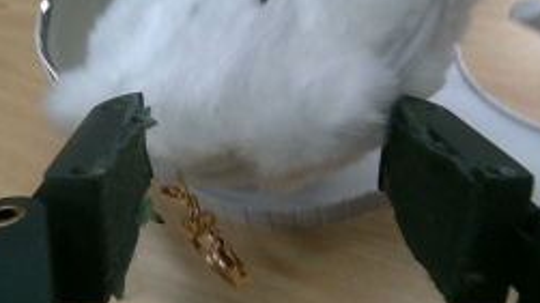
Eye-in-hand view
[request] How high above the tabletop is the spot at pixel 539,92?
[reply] Relative to the tabletop, the height of the spot at pixel 539,92 is 0 mm.
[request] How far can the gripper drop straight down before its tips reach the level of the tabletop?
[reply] To bring its tips level with the tabletop, the hand must descend 98 mm.
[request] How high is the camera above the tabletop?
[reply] The camera is 187 mm above the tabletop.
